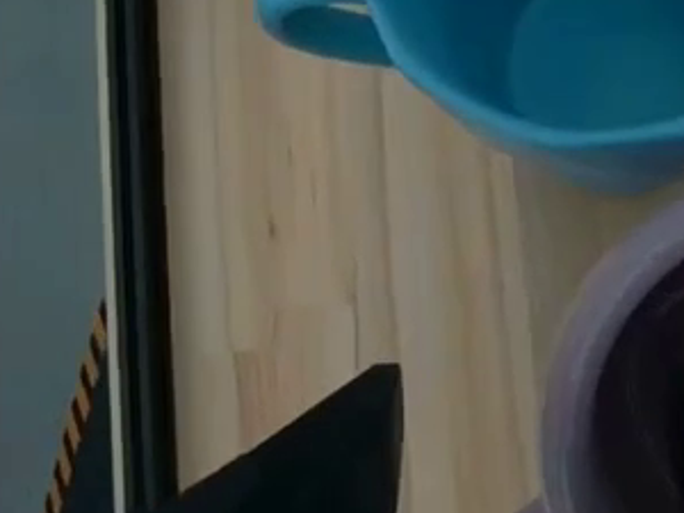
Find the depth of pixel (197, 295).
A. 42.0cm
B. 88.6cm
A. 42.0cm
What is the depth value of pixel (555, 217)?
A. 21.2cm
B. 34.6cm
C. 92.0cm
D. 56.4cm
B. 34.6cm
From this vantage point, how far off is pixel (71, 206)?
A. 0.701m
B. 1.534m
B. 1.534m
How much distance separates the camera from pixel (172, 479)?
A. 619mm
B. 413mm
B. 413mm
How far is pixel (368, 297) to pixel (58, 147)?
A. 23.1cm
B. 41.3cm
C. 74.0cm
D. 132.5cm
D. 132.5cm
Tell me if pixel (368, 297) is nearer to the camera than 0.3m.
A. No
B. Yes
A. No
